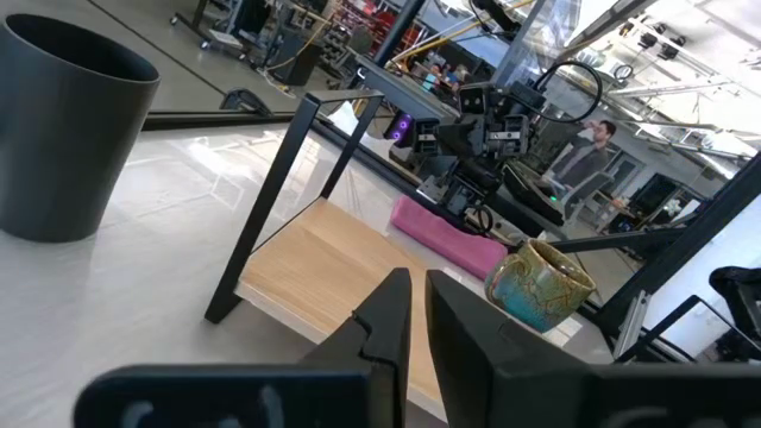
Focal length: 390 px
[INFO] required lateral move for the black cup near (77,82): left
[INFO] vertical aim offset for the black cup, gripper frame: up 0.054 m
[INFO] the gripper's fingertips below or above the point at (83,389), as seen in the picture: above
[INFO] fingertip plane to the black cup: 0.131 m
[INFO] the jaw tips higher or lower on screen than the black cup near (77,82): lower
